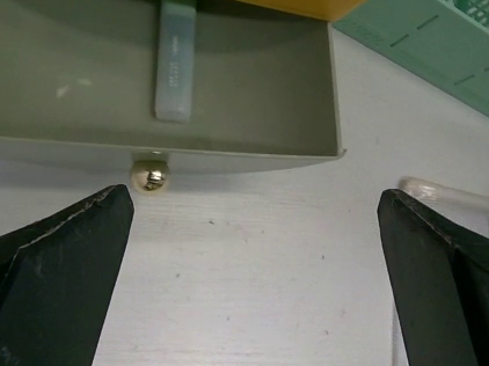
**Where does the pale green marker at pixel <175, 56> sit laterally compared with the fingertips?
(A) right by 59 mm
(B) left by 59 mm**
B

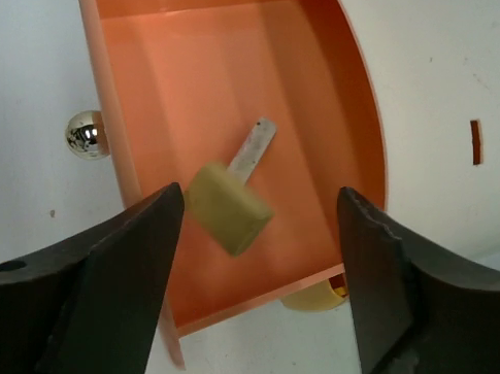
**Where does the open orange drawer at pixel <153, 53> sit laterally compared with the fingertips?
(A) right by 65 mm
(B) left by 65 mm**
B

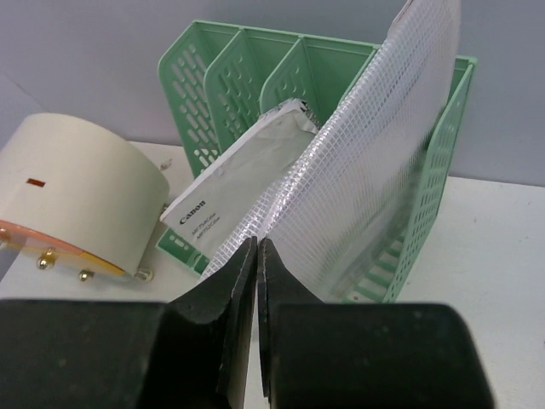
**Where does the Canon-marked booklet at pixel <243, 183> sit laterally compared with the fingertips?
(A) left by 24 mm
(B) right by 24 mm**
A

